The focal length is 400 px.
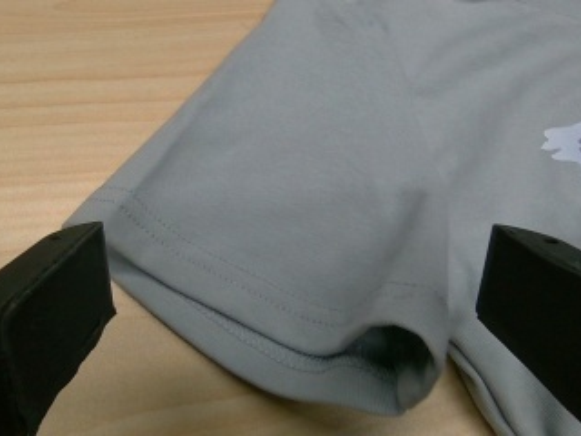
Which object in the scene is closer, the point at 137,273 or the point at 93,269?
the point at 93,269

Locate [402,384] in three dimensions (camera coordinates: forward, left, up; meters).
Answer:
(0.125, -0.034, -0.052)

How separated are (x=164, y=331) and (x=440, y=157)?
0.133 meters

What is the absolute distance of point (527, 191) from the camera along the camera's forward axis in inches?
6.85

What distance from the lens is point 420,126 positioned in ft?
0.600

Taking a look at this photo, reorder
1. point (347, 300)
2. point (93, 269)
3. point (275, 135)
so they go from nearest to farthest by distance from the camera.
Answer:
point (93, 269) < point (347, 300) < point (275, 135)

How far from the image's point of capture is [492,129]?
0.188 m

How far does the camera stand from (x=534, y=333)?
0.257 feet

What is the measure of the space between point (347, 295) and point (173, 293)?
0.198 feet

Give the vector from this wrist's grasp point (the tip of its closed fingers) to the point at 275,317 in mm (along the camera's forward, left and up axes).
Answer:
(19, 5, -26)

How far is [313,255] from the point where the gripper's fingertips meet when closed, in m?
0.033

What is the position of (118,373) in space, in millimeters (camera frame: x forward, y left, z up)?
(117, 53, -48)

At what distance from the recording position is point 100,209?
141 mm

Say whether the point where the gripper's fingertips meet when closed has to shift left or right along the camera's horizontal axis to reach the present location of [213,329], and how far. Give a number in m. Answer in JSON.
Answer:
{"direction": "left", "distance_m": 0.025}

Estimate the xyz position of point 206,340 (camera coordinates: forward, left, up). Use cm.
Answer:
(12.6, 2.7, -4.0)

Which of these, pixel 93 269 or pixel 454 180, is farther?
pixel 454 180

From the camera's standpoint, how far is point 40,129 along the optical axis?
15.3 centimetres

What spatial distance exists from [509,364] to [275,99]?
134 millimetres

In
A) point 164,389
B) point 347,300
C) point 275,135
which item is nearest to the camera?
point 164,389

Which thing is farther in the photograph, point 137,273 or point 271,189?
point 271,189

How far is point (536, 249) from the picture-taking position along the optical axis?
7.8 cm

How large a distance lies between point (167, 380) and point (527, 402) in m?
0.104

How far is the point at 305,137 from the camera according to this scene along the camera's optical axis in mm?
171

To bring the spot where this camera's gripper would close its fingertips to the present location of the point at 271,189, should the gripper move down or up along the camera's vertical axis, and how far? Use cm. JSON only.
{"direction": "up", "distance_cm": 1.9}

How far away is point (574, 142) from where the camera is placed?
192mm

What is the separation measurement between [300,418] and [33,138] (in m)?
0.145

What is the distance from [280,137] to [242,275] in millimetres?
64
